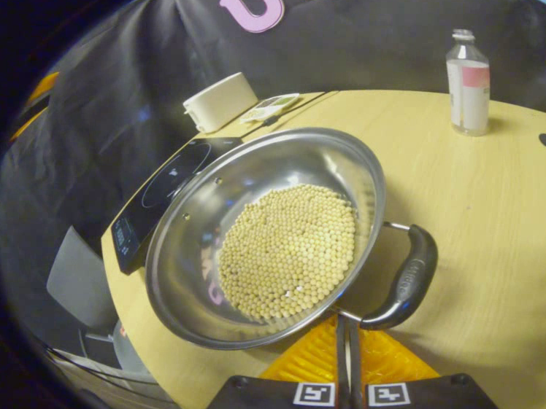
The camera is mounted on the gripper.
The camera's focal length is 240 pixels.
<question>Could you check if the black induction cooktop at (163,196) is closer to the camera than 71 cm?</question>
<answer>Yes.</answer>
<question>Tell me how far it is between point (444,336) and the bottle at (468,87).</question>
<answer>33.7 cm.</answer>
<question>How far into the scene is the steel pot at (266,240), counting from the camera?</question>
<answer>25.3 cm.</answer>
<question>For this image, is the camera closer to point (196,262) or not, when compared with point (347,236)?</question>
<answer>No.</answer>
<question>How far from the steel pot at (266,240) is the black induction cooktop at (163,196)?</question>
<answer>26.5 cm.</answer>
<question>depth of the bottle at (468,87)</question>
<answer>19.1 cm.</answer>
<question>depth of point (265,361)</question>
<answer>17.5 cm.</answer>
